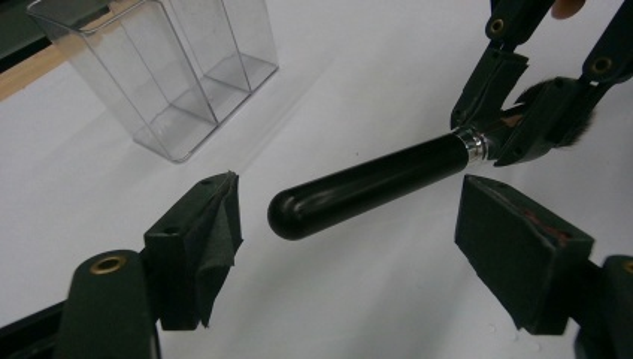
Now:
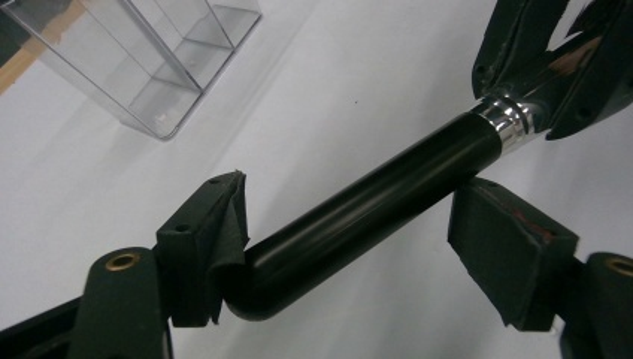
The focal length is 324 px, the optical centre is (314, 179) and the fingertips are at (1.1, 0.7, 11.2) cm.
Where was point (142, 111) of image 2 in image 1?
[160, 132]
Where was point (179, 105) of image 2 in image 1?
[194, 133]
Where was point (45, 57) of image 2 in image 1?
[78, 59]
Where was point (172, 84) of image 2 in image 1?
[189, 114]
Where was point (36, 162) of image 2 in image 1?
[39, 165]
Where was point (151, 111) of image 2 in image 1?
[168, 133]
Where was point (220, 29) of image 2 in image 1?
[242, 70]
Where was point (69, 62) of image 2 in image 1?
[105, 66]
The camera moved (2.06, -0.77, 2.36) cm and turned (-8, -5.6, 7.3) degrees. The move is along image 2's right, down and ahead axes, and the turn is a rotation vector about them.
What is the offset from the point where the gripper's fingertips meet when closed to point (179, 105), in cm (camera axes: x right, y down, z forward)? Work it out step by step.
Same point in image 1: (194, 133)
Lens distortion: small
Without the rotation = (194, 133) rotated by (8, 5.6, -7.3) degrees = (219, 102)
Parallax in x = 219 − 179 = 40 px
Pixels from centre = 219 − 314 = -95 px
Depth = (focal length × move right − pixels from centre × move ahead) ÷ parallax = (324 × 2.06 − (-95) × 2.36) ÷ 40 = (667.44 − (-224.2)) ÷ 40 = 891.64 ÷ 40 = 22.3 cm
Right of the camera = (x − centre x) × depth ÷ focal length = (179 − 314) × 22.3 ÷ 324 = -9.3 cm
Down from the camera = (y − centre y) × depth ÷ focal length = (105 − 179) × 22.3 ÷ 324 = -5.1 cm
From the fingertips = (right, down, depth) − fingertips = (-9.3, -5.1, 22.3) − (1.1, 0.7, 11.2) = (-10.4, -5.8, 11.1) cm
Is that point where the fingertips would close? no
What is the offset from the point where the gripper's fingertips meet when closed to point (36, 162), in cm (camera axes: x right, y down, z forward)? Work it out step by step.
Same point in image 1: (39, 165)
Lens distortion: small
Without the rotation = (39, 165) rotated by (8, 5.6, -7.3) degrees = (85, 153)
Parallax in x = 85 − 36 = 49 px
Pixels from centre = 85 − 314 = -229 px
Depth = (focal length × move right − pixels from centre × move ahead) ÷ parallax = (324 × 2.06 − (-229) × 2.36) ÷ 49 = (667.44 − (-540.44)) ÷ 49 = 1207.88 ÷ 49 = 24.7 cm
Right of the camera ≈ -21.5 cm
Down from the camera ≈ -1.3 cm
From the fingertips = (right, down, depth) − fingertips = (-21.5, -1.3, 24.7) − (1.1, 0.7, 11.2) = (-22.6, -2.0, 13.5) cm
Is that point where the fingertips would close? no
